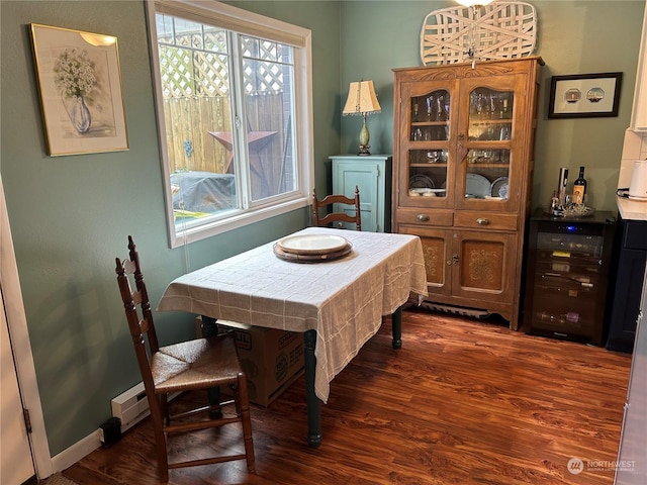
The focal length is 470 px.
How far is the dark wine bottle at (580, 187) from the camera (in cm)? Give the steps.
Opposite edges: (583, 165), (577, 204)
True size: about 27.9 cm
Size in the image = sqrt((583 - 577)^2 + (204 - 165)^2) = 39 px
Depth = focal length * true size / size in the image = 470 * 27.9 / 39 = 336.2 cm
